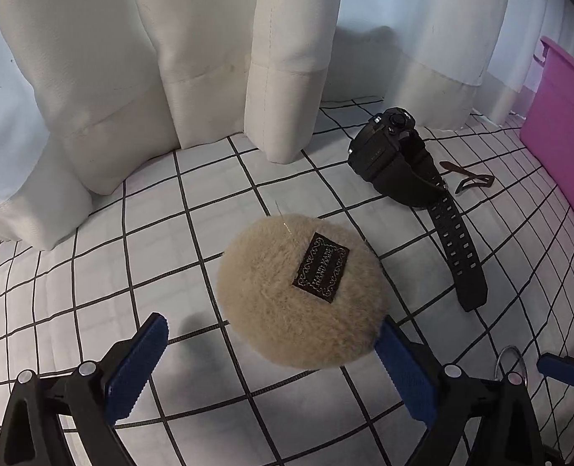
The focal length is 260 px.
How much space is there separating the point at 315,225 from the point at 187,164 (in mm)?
128

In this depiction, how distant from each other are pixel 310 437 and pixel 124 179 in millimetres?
219

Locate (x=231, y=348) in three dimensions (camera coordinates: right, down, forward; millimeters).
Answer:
(-27, 57, 115)

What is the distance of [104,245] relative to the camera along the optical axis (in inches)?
5.63

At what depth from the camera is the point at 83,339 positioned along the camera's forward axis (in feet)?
0.35

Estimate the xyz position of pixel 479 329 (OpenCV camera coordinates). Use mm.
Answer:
(122, 58, 117)

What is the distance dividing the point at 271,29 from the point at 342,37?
113 mm

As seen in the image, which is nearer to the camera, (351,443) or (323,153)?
(351,443)

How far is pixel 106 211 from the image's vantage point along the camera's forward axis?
0.16 m

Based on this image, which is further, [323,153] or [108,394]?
[323,153]

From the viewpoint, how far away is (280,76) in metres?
0.13

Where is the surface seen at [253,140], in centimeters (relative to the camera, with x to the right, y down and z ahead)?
(-2.5, -7.2, 18.8)

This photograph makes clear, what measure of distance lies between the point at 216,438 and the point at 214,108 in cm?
20.8

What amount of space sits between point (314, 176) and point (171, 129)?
11.7cm

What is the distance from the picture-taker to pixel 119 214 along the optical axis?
0.515ft

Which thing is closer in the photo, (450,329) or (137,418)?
(137,418)

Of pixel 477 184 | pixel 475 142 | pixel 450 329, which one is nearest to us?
pixel 450 329

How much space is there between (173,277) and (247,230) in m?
0.06

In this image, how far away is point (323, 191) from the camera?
6.67 inches

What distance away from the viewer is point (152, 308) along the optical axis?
0.12 m

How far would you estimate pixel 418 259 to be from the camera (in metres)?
0.14

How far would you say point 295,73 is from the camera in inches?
4.92

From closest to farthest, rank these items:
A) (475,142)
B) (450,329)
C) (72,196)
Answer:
(450,329) < (72,196) < (475,142)
